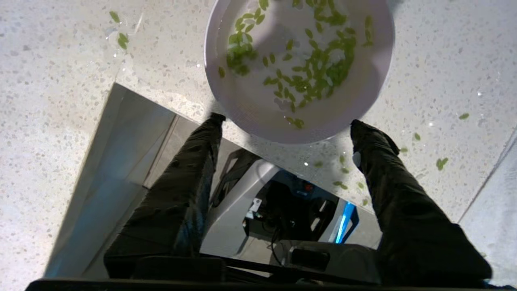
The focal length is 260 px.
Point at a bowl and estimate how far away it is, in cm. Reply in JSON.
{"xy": [300, 115], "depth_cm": 20.9}
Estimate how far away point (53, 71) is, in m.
0.203
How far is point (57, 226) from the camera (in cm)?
26.3
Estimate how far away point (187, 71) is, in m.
0.210
